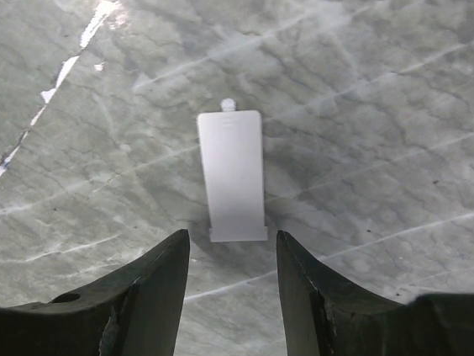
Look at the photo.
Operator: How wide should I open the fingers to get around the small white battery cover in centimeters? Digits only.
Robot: 2.5
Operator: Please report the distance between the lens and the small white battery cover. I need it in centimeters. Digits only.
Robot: 13.0
